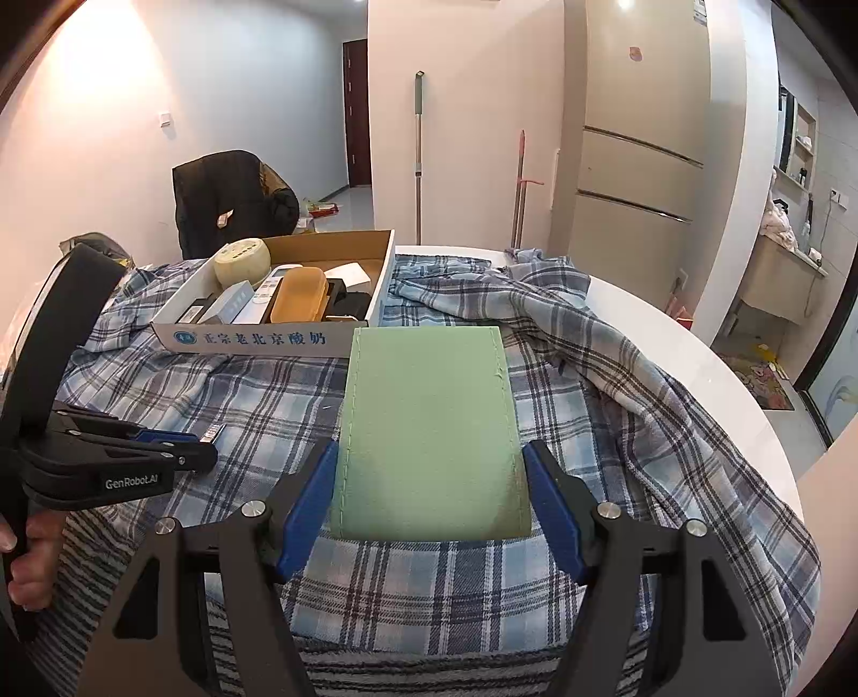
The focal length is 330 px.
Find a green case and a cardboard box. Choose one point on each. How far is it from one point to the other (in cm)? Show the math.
Green case: at (430, 465), depth ~ 11.4 cm
Cardboard box: at (370, 247), depth ~ 38.2 cm
Offset across the image ~ 18.6 cm
Depth offset = 38.2 - 11.4 = 26.8 cm
Straight-line distance = sqrt(offset across the image**2 + depth offset**2) = sqrt(18.6**2 + 26.8**2) = 32.6 cm
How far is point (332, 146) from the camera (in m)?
3.288
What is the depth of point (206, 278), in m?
0.335
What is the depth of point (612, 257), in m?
1.109
